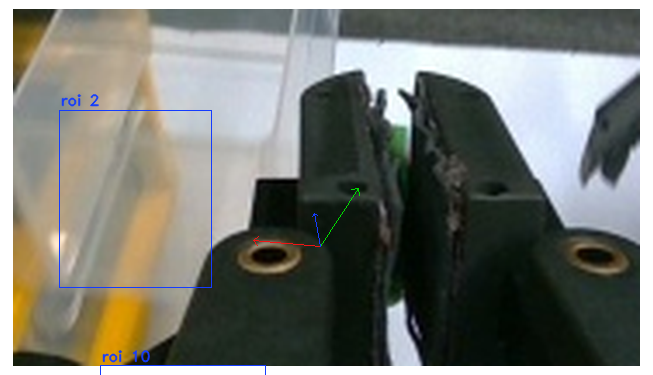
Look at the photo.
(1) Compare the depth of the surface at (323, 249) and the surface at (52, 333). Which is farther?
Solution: The surface at (52, 333)
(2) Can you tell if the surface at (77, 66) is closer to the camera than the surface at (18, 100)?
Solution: No
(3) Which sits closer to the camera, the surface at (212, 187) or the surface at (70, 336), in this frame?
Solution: The surface at (212, 187)
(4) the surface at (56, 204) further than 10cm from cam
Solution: Yes
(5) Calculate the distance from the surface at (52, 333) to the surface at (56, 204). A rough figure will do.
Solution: 7cm
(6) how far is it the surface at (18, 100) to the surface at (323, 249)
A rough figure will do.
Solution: 15cm
